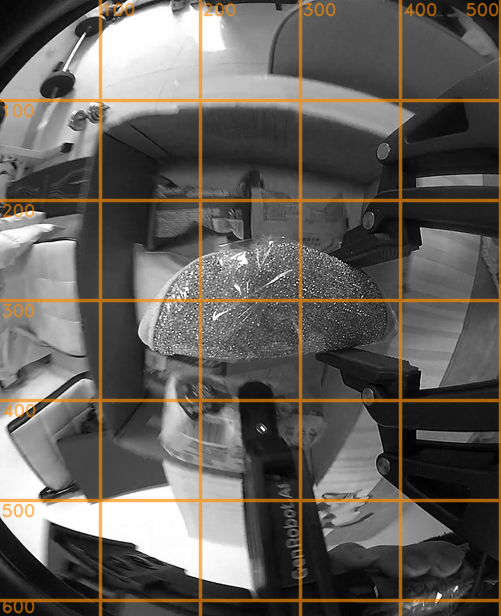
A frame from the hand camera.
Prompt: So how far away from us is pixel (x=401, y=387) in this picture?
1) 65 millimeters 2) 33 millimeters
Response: 1

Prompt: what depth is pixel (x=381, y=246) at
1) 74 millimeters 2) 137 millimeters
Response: 1

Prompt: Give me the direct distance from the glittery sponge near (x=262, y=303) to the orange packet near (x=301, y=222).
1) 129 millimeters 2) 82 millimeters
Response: 1

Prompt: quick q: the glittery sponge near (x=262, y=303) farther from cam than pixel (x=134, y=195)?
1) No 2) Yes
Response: 1

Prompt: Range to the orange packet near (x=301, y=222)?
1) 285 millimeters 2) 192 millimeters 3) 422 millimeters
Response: 2

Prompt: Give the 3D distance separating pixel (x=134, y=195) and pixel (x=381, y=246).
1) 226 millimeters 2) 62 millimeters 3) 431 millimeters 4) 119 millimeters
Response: 1

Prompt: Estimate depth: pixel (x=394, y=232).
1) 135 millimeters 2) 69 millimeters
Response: 2

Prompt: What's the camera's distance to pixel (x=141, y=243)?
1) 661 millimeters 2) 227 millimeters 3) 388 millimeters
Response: 2

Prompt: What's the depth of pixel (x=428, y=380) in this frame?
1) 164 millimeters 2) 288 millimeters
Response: 2

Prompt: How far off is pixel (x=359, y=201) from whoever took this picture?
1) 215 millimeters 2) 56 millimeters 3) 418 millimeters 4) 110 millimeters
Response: 1

